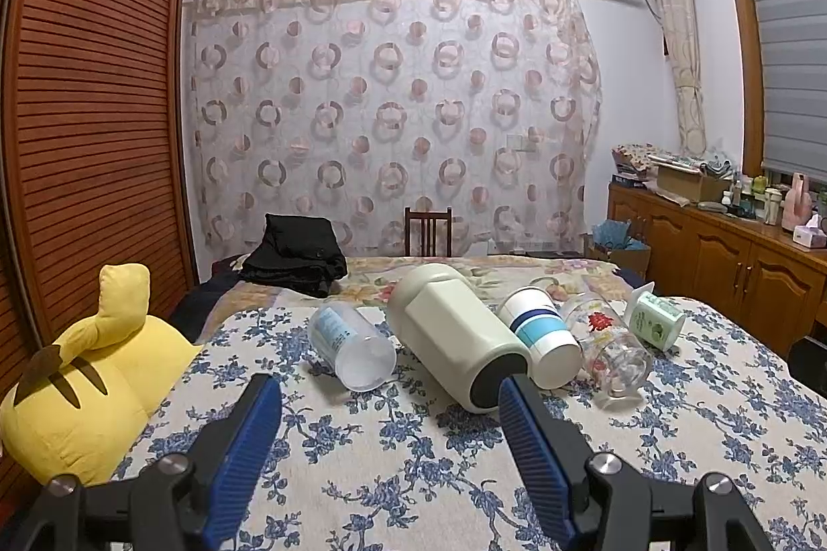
Is a finger opening of 3 cm too small for the frosted plastic cup at (345, 339)? Reply YES or NO.
Answer: YES
The frosted plastic cup at (345, 339) is fixed in place; which horizontal direction should the yellow plush toy at (84, 397) be shifted to reach it?
Answer: right
